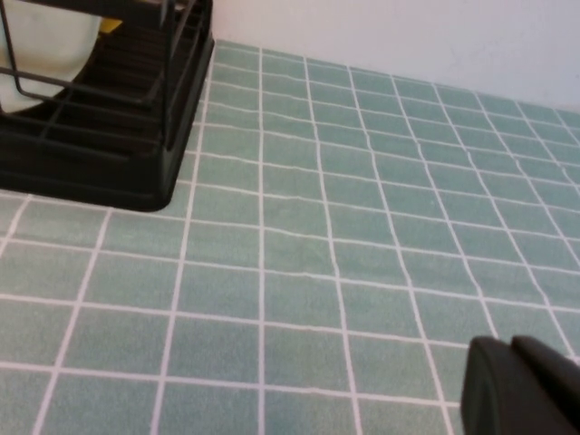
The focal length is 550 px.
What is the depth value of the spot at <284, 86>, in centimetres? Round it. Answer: That's 48 cm.
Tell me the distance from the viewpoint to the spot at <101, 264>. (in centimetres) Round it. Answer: Approximately 29 cm.
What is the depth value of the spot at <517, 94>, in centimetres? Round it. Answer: I'd estimate 56 cm.
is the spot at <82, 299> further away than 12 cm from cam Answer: Yes.
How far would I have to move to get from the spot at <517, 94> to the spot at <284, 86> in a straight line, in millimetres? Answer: My estimate is 251 mm.
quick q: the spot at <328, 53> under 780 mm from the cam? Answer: Yes.
